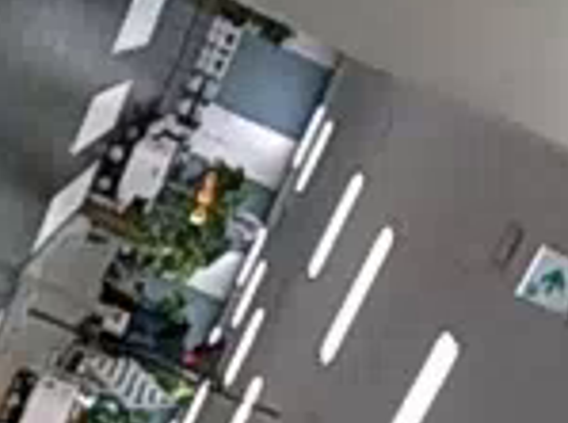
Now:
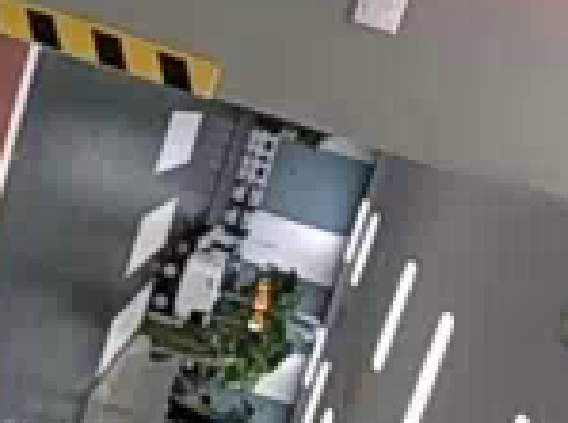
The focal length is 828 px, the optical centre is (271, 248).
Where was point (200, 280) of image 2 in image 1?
[145, 167]
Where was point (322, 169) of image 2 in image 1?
[280, 68]
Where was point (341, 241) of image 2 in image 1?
[291, 145]
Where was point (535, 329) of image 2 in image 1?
[472, 252]
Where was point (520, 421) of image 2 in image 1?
[444, 338]
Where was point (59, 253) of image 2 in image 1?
[4, 122]
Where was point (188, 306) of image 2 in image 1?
[131, 192]
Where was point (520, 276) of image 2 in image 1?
[464, 198]
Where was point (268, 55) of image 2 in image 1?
out of view
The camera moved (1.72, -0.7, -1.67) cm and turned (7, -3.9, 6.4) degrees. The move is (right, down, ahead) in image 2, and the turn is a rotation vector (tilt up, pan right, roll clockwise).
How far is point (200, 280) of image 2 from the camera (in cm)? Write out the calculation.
In image 1: (145, 167)
Lens distortion: small
Corrected for the turn = (145, 167) rotated by (-7, 3.9, -6.4) degrees = (200, 280)
Parallax in x = 200 - 200 = 0 px, too small to triangulate
Depth: about 944.7 cm
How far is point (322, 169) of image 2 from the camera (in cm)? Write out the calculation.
In image 1: (280, 68)
Lens distortion: small
Corrected for the turn = (280, 68) rotated by (-7, 3.9, -6.4) degrees = (322, 168)
Parallax in y = 168 - 169 = -1 px, too small to triangulate
Depth: about 1247.9 cm
